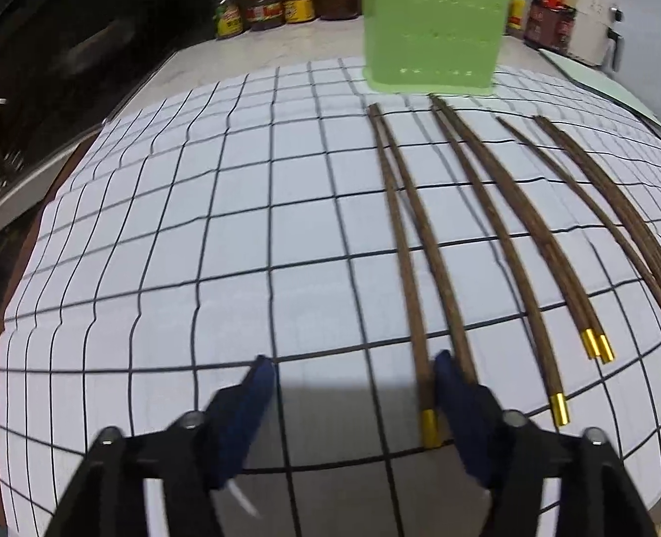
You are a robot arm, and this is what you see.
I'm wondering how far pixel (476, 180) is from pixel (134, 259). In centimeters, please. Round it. 22 cm
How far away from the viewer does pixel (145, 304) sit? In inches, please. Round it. 6 in
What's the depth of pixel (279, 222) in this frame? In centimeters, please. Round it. 17 cm
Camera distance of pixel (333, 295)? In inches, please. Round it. 6 in
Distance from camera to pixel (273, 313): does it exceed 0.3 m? No
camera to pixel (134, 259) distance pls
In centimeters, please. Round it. 17 cm
